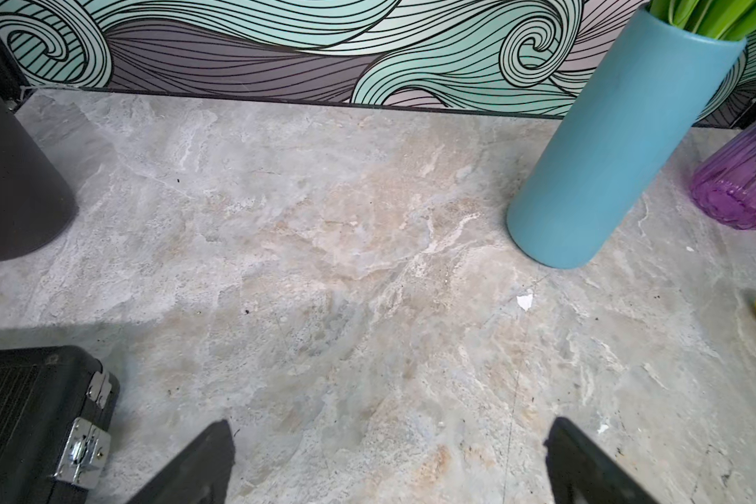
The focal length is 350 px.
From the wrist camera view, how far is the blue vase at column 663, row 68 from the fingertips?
Approximately 10.9 in.
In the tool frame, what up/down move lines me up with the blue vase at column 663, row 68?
Up 2.9 in.
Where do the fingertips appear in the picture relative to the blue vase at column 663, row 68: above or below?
Below.
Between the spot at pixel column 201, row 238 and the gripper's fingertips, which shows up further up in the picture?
The spot at pixel column 201, row 238.
